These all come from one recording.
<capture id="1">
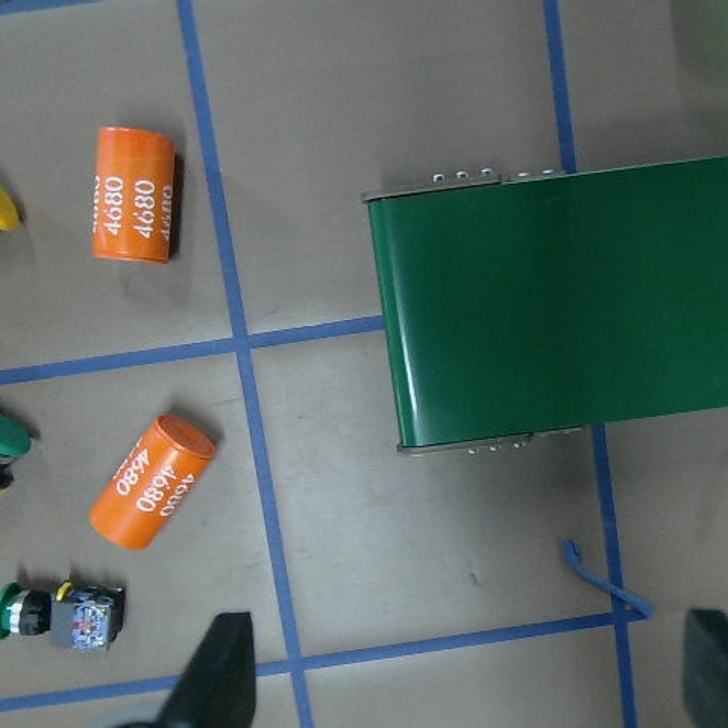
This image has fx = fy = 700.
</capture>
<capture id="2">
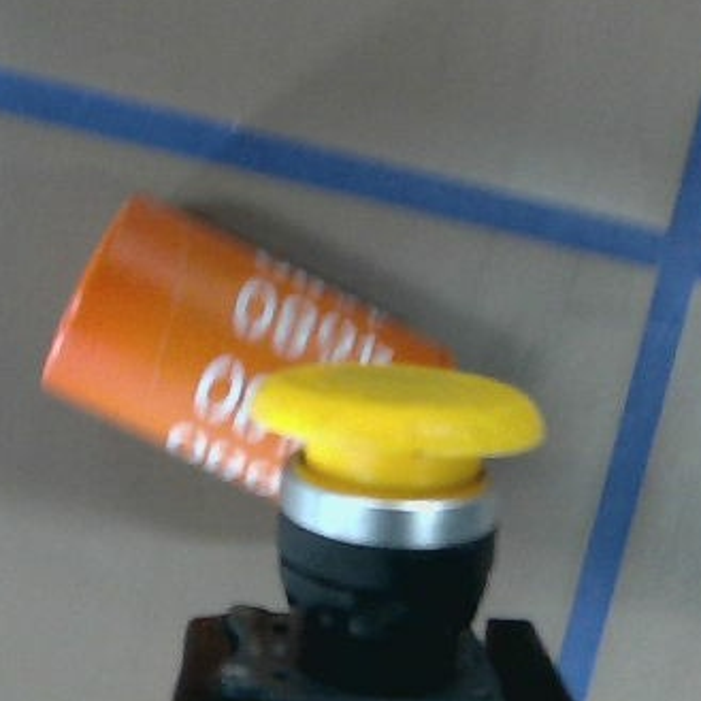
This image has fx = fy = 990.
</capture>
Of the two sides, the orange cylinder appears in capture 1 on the left.
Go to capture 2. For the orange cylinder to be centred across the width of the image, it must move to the right.
